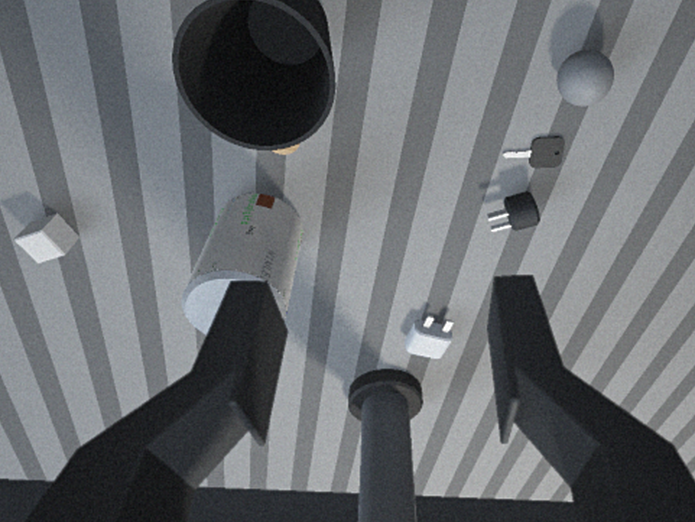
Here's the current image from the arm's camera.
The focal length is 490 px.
Q1. In the photo, does the can at (244,252) appear to the left of the hand?
A1. yes

Q2. how much distance between gripper fingers and the plug at (429,337)
I need it in cm.
A2. 41.2 cm

Q3. Project the fingertip-to-can at (244,252) vector onto the approach axis: how long is it, in cm?
A3. 16.8 cm

Q4. Would the gripper have to move left or right to meet the charger at (517,213)?
A4. right

Q5. To center the gripper on the key at (542,152), go left or right?
A5. right

Q6. What is the fingertip distance to the ball at (585,77), in cm?
A6. 29.2 cm

